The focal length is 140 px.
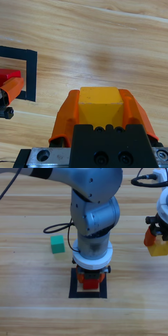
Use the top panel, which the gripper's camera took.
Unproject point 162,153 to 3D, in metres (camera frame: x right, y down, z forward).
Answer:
(0.044, 0.039, 0.072)

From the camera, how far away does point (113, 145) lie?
0.07 meters

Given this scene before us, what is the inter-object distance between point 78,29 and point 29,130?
241mm

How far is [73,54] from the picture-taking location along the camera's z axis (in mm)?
252

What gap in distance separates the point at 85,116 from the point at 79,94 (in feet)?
0.07

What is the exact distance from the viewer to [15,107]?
0.976 feet

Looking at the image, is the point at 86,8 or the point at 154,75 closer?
the point at 86,8

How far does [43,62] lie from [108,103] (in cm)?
18.5

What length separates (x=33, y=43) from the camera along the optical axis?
0.831ft

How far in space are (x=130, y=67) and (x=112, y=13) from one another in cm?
9.9

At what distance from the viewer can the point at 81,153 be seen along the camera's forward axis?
6.6 centimetres

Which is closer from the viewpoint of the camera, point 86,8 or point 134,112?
point 134,112

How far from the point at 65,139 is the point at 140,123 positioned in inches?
2.06

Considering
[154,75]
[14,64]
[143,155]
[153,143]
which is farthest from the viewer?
[14,64]

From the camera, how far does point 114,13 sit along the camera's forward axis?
22.5 centimetres

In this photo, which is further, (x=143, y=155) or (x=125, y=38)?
(x=125, y=38)

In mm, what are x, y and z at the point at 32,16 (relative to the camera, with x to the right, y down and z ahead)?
(-87, -115, 240)

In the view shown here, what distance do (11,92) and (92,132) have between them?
0.17 m

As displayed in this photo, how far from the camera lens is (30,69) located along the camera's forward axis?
0.27 metres

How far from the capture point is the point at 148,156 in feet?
0.20

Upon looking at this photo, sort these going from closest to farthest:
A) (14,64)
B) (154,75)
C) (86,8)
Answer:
(86,8) → (154,75) → (14,64)

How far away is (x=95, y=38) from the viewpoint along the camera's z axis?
240mm

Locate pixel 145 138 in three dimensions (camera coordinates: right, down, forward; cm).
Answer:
(3.3, 2.9, 7.1)
